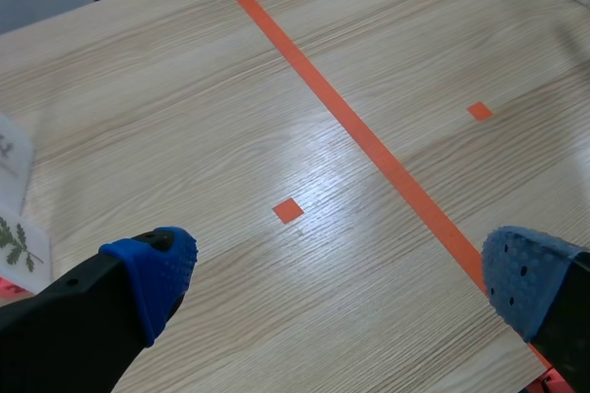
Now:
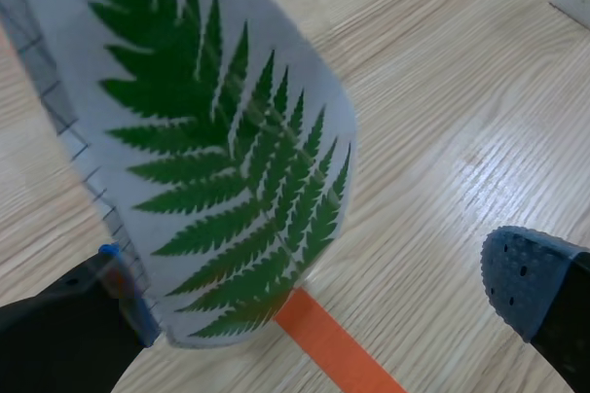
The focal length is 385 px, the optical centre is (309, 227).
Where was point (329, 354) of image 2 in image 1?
[351, 125]
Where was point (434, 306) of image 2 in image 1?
[411, 117]
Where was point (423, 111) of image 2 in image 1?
[436, 33]
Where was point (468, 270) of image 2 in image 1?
[436, 105]
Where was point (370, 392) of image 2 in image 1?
[367, 142]
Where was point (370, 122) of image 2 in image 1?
[402, 36]
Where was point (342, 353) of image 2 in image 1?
[357, 126]
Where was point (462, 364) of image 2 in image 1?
[419, 141]
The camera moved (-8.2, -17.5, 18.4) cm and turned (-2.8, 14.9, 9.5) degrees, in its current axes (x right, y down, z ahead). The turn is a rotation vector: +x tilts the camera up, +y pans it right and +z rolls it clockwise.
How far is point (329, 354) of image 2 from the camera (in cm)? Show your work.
Same point in image 1: (351, 125)
Lens distortion: small
Without the rotation = (351, 125) rotated by (2.8, -14.9, -9.5) degrees = (231, 106)
Disparity in y = 106 − 354 = -248 px
Pixels from centre = 106 − 227 = -121 px
Depth = (focal length × move down − pixels from centre × move ahead) ÷ disparity = (385 × (-17.5) − (-121) × 18.4) ÷ (-248) = (-6737.5 − (-2226.4)) ÷ (-248) = -4511.1 ÷ (-248) = 18.2 cm
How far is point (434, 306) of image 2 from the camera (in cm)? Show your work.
Same point in image 1: (411, 117)
Lens distortion: small
Without the rotation = (411, 117) rotated by (2.8, -14.9, -9.5) degrees = (289, 93)
Disparity in y = 93 − 306 = -213 px
Pixels from centre = 93 − 227 = -134 px
Depth = (focal length × move down − pixels from centre × move ahead) ÷ disparity = (385 × (-17.5) − (-134) × 18.4) ÷ (-213) = (-6737.5 − (-2465.6)) ÷ (-213) = -4271.9 ÷ (-213) = 20.1 cm
